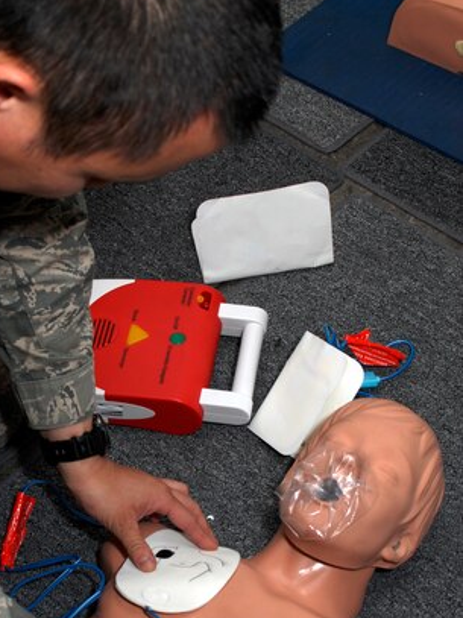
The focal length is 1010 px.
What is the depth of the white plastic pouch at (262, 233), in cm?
197.5
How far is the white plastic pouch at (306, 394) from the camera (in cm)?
174.6
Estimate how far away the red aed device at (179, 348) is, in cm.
175.9
